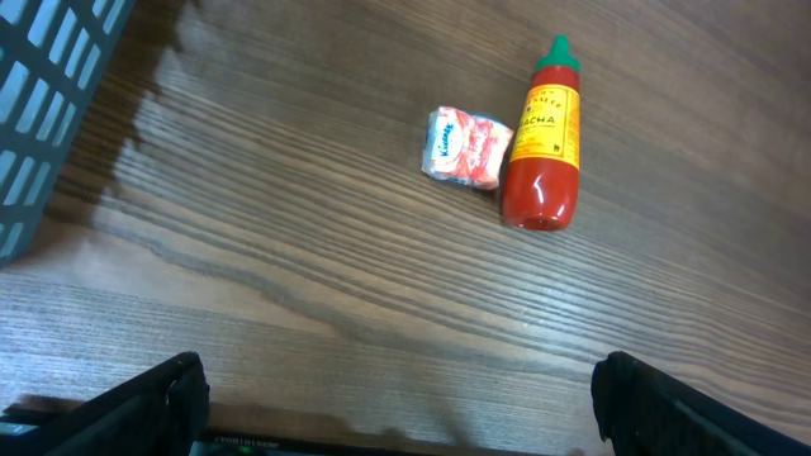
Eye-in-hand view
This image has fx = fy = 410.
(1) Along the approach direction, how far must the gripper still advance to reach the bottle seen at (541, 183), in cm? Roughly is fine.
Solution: Around 25 centimeters
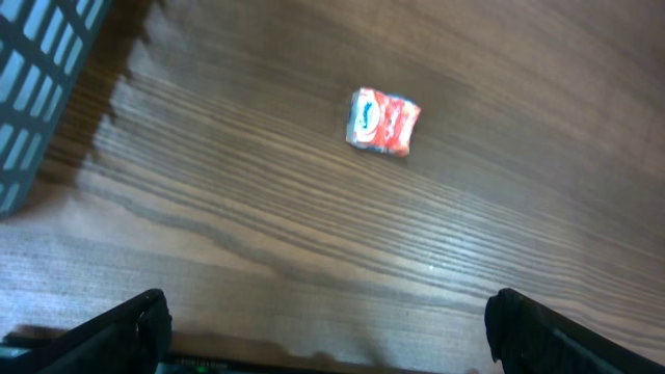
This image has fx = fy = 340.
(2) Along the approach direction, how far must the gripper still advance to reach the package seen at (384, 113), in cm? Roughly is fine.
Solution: Around 26 centimeters
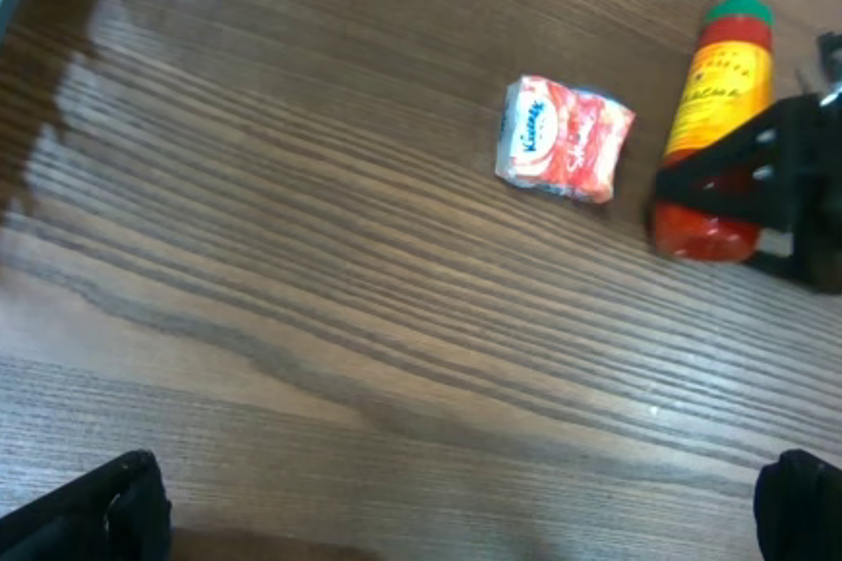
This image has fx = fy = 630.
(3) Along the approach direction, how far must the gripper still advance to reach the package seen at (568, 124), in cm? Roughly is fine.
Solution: Around 26 centimeters
